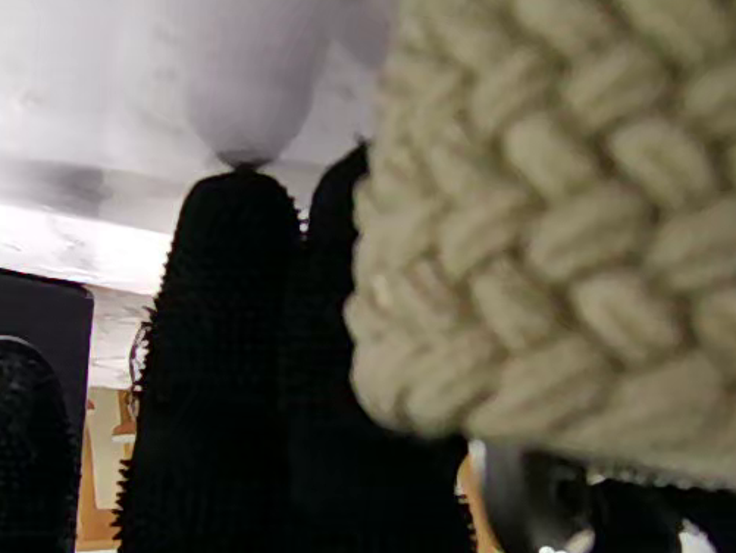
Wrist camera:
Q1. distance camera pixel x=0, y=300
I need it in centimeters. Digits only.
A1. 16.5

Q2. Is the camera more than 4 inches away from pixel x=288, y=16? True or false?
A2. False

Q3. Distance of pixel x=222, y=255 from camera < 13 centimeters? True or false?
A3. True

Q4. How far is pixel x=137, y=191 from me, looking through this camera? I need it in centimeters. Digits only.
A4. 11.2

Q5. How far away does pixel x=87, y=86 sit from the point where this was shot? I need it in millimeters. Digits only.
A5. 81

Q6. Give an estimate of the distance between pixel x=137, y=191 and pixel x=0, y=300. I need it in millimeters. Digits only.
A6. 71

